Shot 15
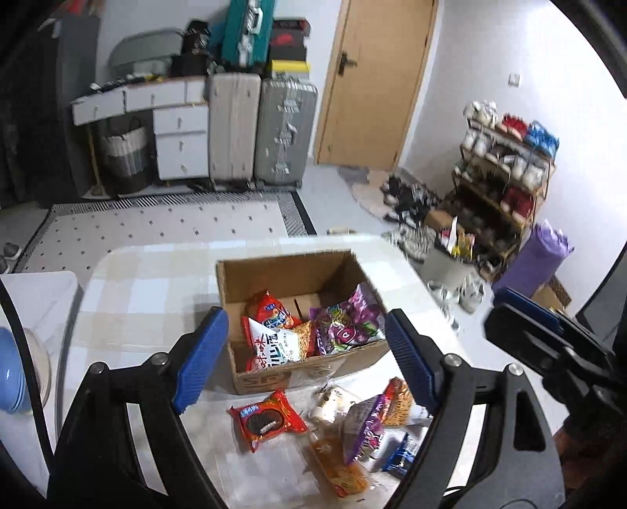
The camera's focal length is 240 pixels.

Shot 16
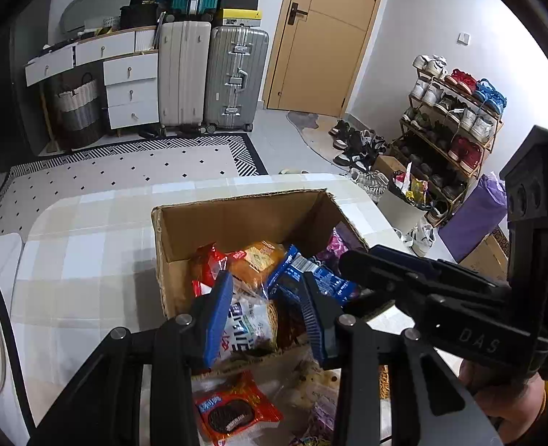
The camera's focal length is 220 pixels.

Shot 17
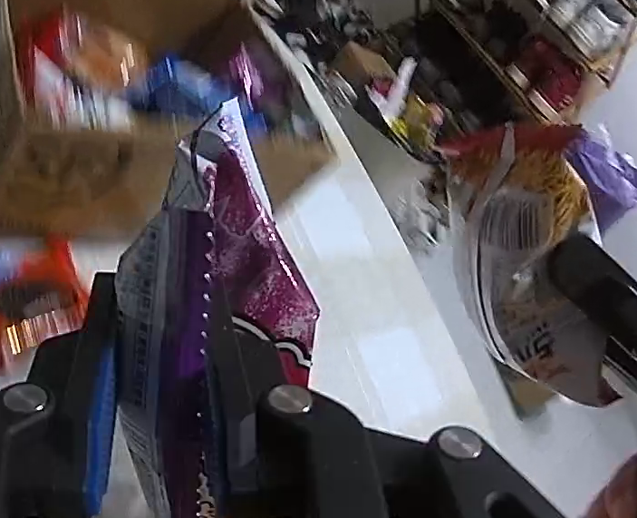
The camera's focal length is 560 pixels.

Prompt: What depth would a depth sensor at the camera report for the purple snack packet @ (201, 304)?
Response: About 99 millimeters from the camera.

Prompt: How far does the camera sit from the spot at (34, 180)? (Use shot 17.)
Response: It's about 272 millimeters away.

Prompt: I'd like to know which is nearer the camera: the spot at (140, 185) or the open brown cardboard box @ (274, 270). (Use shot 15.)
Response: The closer one is the open brown cardboard box @ (274, 270).

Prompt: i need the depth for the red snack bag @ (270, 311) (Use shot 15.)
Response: Around 388 millimeters.

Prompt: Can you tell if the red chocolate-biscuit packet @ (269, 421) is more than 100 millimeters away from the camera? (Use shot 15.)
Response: Yes

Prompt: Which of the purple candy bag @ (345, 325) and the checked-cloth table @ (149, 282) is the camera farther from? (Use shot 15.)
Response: The checked-cloth table is deeper.

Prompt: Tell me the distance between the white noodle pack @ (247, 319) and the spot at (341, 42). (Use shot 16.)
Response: Roughly 2695 millimeters.

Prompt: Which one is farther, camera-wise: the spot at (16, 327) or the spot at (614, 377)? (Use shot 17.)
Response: The spot at (16, 327) is the more distant one.

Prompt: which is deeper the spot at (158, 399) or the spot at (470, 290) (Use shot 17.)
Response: The spot at (470, 290) is further away.

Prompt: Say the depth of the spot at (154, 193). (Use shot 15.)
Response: Somewhere near 1663 millimeters.

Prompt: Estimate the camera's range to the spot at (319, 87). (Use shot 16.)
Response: That's 2177 millimeters.

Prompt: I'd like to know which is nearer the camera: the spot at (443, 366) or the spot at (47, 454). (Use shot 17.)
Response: The spot at (47, 454) is closer.

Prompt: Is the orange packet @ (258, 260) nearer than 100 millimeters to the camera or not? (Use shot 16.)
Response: No

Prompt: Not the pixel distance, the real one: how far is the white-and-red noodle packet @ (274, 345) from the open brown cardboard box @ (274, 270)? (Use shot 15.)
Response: It's about 135 millimeters.

